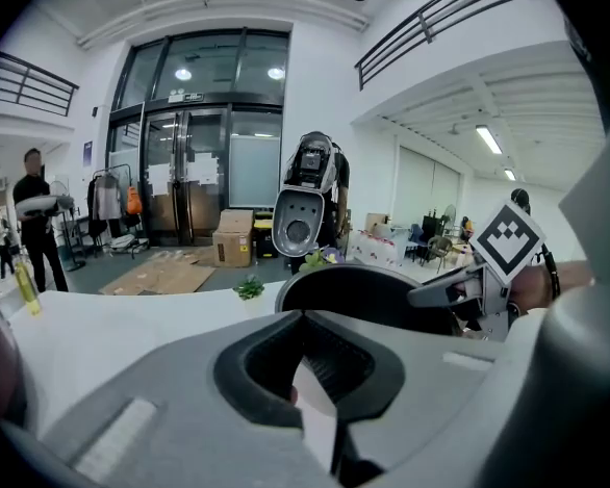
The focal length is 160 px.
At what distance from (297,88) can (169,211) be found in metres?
3.07

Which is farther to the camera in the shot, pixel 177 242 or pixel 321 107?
pixel 177 242

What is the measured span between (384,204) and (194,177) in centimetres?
362.2

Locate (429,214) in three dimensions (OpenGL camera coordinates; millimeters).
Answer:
(3024, 672, -3223)

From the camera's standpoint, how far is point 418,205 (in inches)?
131.94

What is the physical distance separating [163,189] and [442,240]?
5549 millimetres

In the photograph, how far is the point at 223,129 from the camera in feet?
6.73

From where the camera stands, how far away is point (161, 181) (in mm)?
2018

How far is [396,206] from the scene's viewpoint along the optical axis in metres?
3.15

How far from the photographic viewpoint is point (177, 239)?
240.1 centimetres

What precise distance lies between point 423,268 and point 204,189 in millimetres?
4342

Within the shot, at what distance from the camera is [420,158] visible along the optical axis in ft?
9.73

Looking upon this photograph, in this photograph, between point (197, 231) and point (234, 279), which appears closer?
point (234, 279)

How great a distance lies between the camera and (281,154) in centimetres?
233.6

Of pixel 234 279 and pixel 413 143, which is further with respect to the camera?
pixel 413 143

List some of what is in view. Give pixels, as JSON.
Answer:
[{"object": "pot", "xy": [370, 292]}]

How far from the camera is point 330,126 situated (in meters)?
2.24

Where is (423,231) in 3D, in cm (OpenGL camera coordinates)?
(277.0, 26.4, -320.0)
